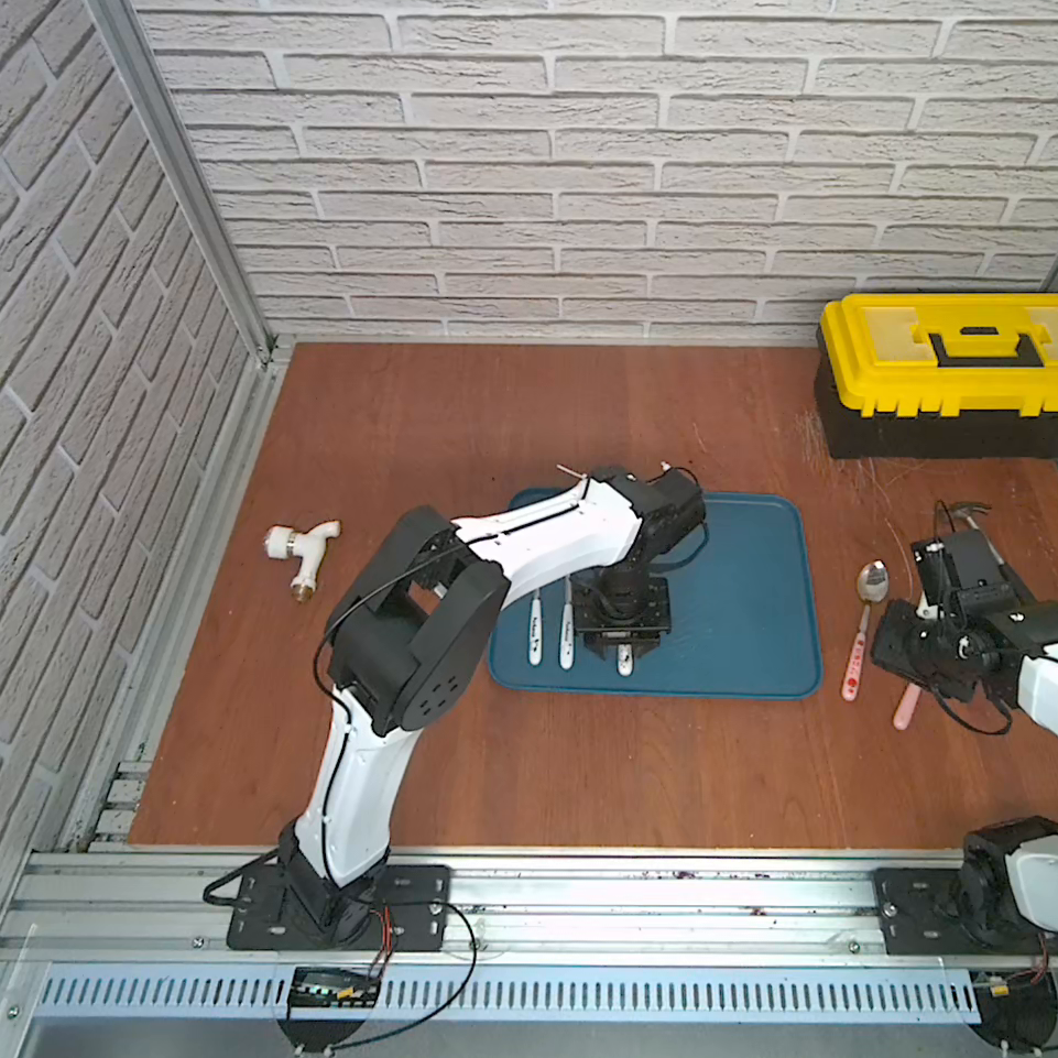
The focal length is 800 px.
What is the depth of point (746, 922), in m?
0.76
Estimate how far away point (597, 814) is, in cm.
81.5
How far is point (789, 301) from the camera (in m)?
1.21
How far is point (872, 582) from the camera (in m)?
0.96
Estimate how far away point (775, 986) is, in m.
0.72
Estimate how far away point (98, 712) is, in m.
0.89
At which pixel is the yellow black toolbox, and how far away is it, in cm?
(904, 374), 97.2 cm
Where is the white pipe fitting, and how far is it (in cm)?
(281, 541), 97.3 cm
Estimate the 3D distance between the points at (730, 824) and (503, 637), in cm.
31.2
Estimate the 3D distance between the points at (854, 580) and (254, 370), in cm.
94.4
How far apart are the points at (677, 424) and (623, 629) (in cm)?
39.6
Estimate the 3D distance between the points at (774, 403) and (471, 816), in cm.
67.5
